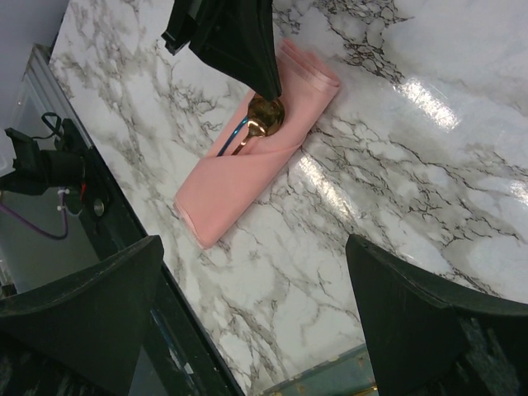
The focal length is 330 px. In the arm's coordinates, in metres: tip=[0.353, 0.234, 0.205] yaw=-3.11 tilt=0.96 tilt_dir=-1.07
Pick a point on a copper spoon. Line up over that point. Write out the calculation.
Copper spoon: pixel (266, 115)
Spot straight below the gripper: (368, 210)
Error right in the image: about -0.093 m
Error up in the image: about 0.096 m
Image right, in the arm's axes = (cos(yaw), sin(yaw)) = (cos(-3.11), sin(-3.11)) = (-1.000, -0.032)
Image up, in the arm's axes = (-sin(yaw), cos(yaw)) = (0.032, -1.000)
Move = error right * image right + error up * image up = -0.093 * (-1.000, -0.032) + 0.096 * (0.032, -1.000) = (0.096, -0.093) m
New position = tip + move = (0.353, 0.234) + (0.096, -0.093) = (0.449, 0.141) m
Distance to move = sqrt(0.096^2 + (-0.093)^2) = 0.134 m
Lined up already (within 0.02 m)? 0.134 >= 0.02, so no
